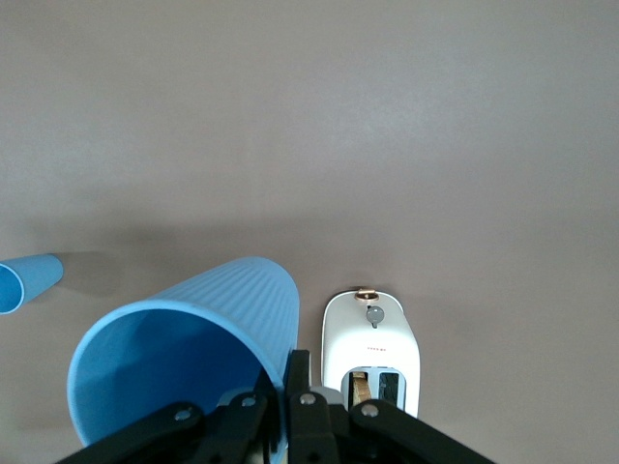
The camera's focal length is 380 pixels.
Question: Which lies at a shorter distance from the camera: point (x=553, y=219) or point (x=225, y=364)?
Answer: point (x=225, y=364)

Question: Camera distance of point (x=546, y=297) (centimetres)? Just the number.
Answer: 63.0

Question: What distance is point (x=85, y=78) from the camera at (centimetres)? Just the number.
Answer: 59.8

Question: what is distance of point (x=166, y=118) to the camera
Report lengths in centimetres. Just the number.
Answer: 60.4

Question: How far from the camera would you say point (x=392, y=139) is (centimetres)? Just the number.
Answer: 59.2

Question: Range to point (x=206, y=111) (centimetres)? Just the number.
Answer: 59.9

